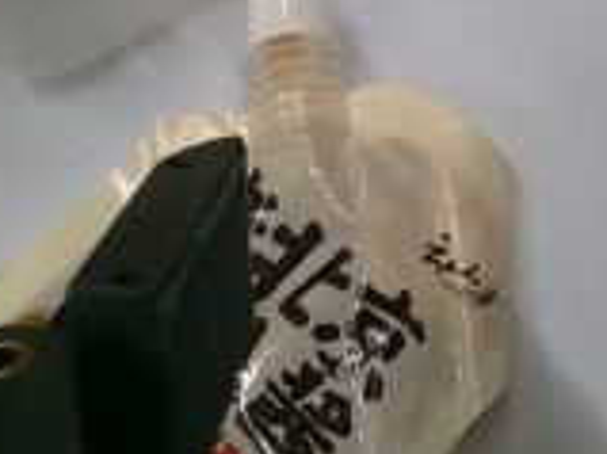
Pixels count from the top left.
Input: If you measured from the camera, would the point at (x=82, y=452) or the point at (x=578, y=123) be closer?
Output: point at (x=82, y=452)
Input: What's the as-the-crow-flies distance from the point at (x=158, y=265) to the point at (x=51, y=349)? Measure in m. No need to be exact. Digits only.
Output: 0.01
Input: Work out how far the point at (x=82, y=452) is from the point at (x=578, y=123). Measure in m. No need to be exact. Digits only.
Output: 0.12
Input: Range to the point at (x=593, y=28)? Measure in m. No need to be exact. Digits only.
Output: 0.17
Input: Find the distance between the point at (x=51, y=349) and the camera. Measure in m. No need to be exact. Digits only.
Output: 0.07
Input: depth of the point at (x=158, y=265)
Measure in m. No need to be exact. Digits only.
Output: 0.07
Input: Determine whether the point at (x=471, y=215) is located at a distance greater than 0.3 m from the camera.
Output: No
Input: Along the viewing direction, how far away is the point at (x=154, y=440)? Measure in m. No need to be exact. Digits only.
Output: 0.07
